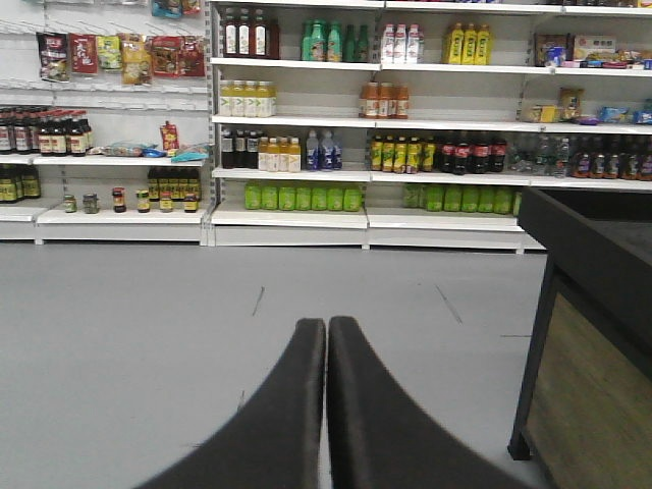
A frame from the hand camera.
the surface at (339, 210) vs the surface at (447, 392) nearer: the surface at (447, 392)
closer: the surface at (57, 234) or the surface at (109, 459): the surface at (109, 459)
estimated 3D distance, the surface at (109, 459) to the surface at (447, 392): 3 ft
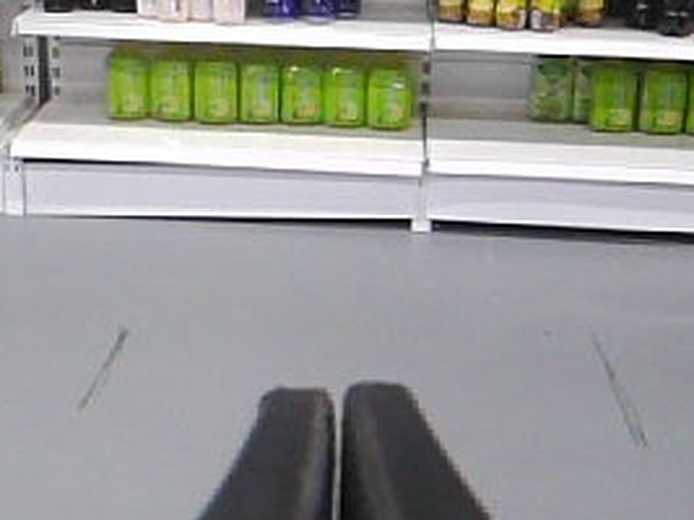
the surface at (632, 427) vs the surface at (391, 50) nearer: the surface at (632, 427)
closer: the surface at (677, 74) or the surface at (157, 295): the surface at (157, 295)
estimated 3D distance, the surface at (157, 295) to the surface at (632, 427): 3 ft
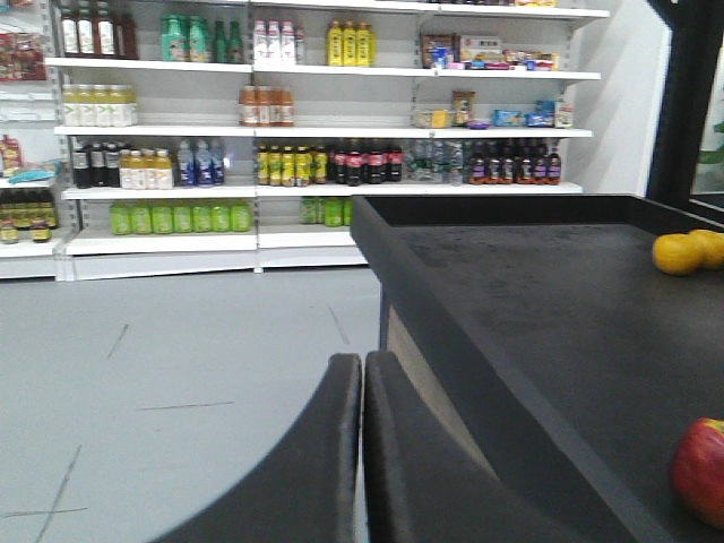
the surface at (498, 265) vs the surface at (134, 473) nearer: the surface at (498, 265)
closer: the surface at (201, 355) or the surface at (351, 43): the surface at (201, 355)
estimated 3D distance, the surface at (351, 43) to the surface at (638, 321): 7 ft
